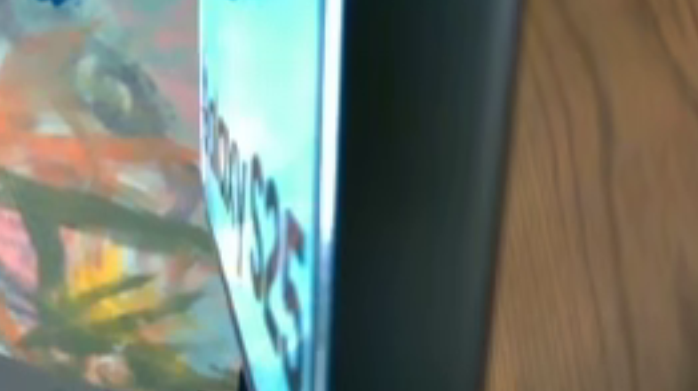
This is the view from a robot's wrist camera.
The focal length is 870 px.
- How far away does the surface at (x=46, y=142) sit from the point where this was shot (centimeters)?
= 101.8
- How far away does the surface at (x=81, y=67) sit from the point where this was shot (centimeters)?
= 93.3
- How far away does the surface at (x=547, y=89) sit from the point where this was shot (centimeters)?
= 55.0
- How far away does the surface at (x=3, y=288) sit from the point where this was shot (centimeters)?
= 125.7
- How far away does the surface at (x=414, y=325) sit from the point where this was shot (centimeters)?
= 4.3
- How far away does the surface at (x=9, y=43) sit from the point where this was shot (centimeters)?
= 90.3
